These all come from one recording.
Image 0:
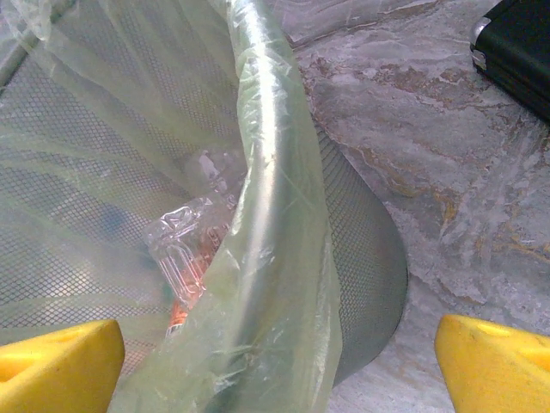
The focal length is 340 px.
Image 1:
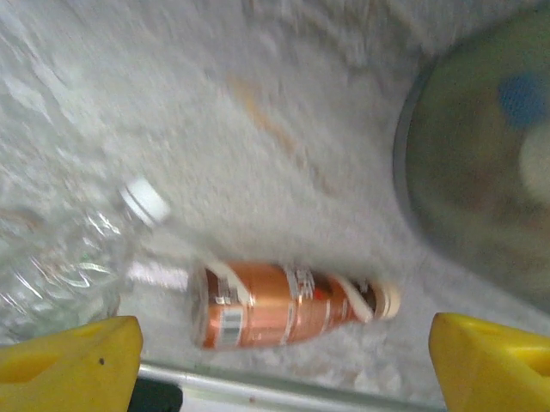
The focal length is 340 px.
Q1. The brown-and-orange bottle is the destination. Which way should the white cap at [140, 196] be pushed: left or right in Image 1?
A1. Right

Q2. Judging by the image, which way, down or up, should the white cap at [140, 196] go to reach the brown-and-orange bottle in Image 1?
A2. Down

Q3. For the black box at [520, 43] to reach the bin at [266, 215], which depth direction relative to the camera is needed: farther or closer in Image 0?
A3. Closer

